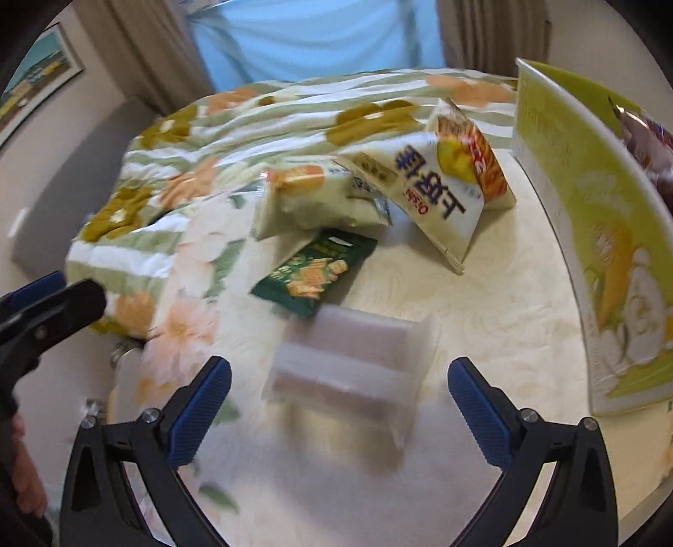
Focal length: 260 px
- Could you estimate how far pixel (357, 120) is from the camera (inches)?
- About 24.2 in.
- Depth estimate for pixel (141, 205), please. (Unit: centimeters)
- About 67.7 cm.
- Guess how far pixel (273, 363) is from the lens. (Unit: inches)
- About 6.0 in.
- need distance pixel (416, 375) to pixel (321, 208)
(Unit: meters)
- About 0.143 m.
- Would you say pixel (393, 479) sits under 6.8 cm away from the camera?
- No.
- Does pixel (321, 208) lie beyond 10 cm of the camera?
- Yes.
